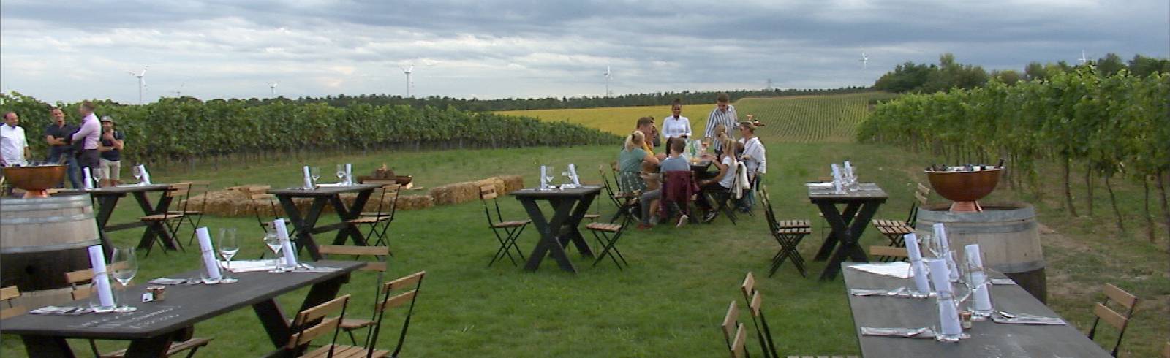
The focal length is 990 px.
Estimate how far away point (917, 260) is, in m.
3.623
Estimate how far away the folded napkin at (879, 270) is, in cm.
432.0
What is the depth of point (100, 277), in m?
3.557
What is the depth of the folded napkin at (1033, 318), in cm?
324.4
